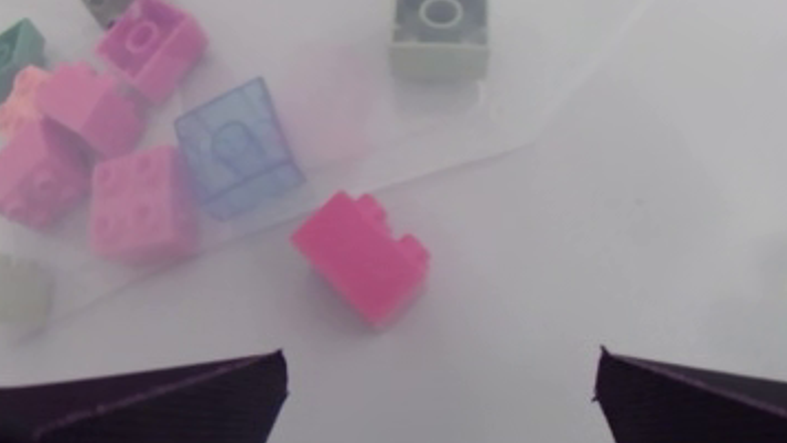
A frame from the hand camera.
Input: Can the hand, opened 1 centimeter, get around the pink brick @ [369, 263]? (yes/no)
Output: No
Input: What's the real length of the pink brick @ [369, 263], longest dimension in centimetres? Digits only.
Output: 3.2
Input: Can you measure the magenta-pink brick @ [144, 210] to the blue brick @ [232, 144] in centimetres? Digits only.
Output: 3.4
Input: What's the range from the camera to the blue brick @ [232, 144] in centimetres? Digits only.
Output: 13.7
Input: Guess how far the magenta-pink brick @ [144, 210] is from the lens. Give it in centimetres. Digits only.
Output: 13.1
